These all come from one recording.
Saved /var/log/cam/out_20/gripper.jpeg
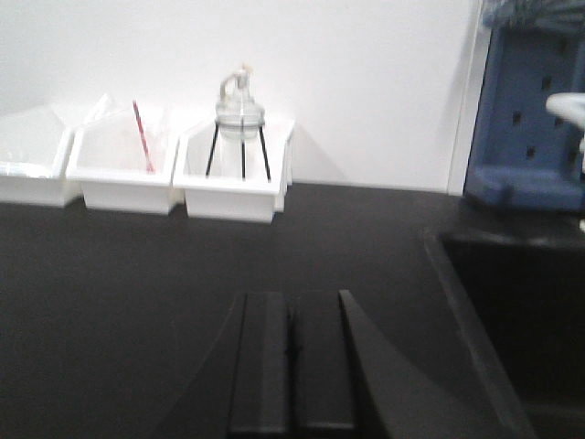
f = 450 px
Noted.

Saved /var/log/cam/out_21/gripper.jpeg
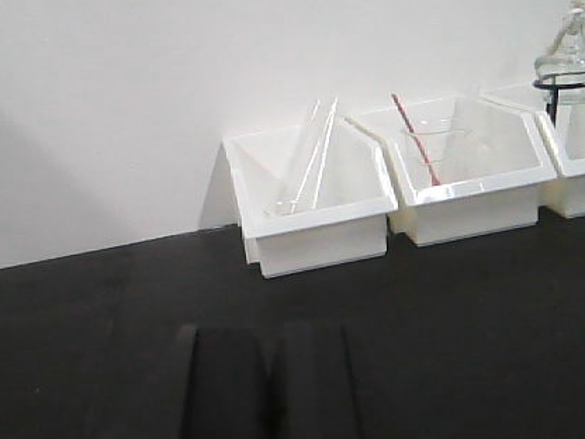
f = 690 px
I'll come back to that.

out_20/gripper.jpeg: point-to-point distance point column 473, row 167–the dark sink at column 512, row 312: 0.276 metres
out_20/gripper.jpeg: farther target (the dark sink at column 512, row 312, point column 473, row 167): point column 473, row 167
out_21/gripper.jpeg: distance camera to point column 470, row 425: 0.435 metres
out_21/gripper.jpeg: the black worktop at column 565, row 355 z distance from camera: 0.494 metres
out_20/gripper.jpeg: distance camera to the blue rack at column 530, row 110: 0.808 metres
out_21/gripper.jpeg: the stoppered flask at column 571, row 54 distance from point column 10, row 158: 0.649 metres
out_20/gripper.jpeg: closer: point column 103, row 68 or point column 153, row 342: point column 153, row 342
